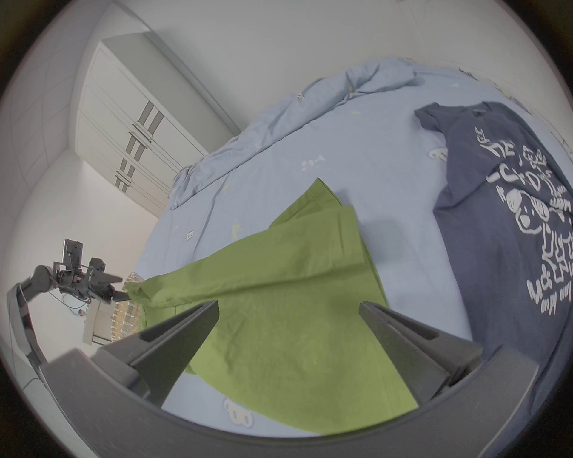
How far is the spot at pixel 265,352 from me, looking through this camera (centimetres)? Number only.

12.3

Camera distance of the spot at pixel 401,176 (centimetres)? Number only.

17.0

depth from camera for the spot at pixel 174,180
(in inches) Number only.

36.5

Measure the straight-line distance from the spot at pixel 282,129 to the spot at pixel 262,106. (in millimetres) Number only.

1090

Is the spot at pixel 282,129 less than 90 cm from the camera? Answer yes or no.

Yes

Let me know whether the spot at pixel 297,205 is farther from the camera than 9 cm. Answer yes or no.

Yes

